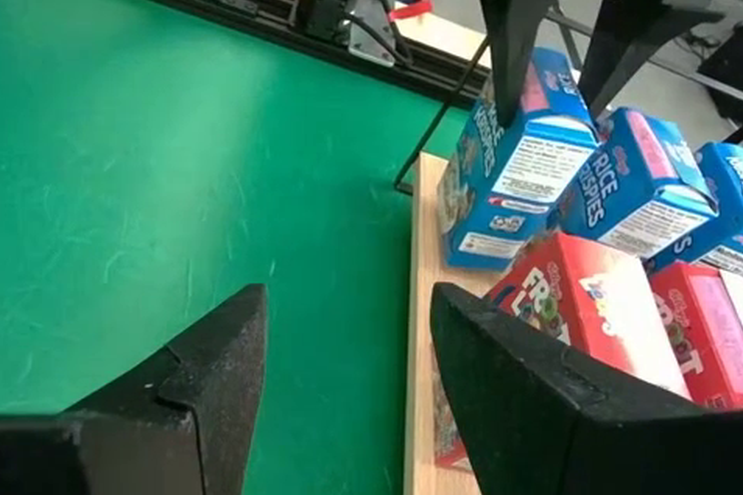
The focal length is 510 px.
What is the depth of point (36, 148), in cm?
35.8
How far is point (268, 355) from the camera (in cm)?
32.1
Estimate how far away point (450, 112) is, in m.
0.543
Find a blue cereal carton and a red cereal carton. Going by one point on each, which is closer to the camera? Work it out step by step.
Blue cereal carton: pixel (514, 164), depth ≈ 26.7 cm
Red cereal carton: pixel (737, 368), depth ≈ 19.8 cm
Depths: 19.8 < 26.7
Closer: red cereal carton
